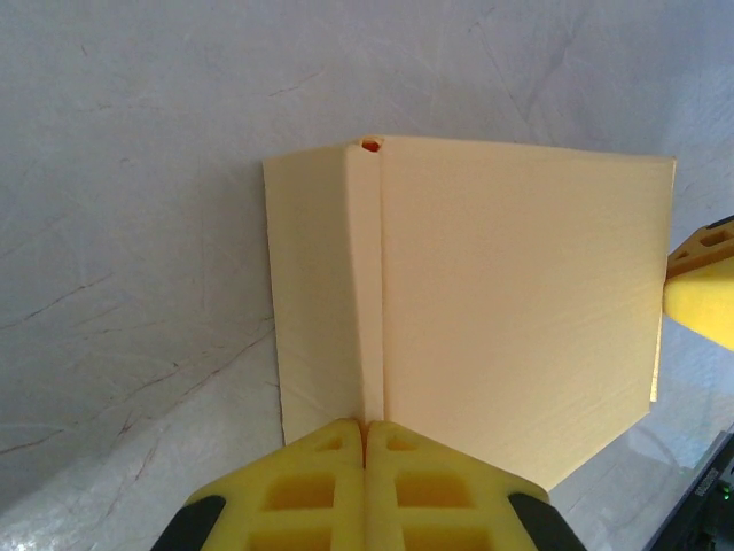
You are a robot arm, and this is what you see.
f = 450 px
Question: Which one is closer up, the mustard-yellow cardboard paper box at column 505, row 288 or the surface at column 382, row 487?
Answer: The surface at column 382, row 487.

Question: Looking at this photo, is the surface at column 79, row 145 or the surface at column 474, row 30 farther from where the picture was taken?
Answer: The surface at column 474, row 30.

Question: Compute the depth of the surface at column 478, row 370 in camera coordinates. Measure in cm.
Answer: 10.9 cm.

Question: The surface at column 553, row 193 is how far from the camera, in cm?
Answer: 12.0 cm.

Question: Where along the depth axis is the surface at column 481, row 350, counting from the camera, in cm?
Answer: 10.9 cm.

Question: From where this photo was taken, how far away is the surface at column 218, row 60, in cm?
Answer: 10.2 cm.

